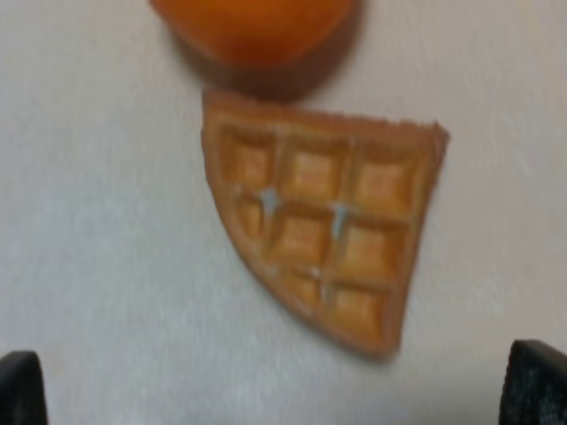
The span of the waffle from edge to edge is 6.6 centimetres.
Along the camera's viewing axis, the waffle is 19.5 centimetres out.
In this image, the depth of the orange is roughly 16.9 centimetres.
